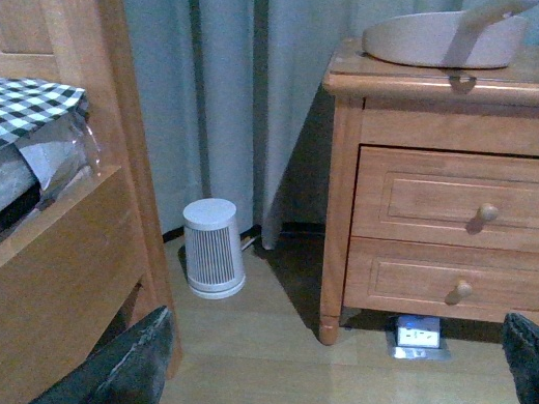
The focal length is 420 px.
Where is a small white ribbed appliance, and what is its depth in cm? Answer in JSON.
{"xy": [215, 247], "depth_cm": 86.2}
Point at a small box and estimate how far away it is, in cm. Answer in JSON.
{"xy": [418, 335], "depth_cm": 78.7}
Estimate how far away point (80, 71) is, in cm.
43.8
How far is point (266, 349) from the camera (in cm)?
79.7
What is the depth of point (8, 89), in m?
0.405
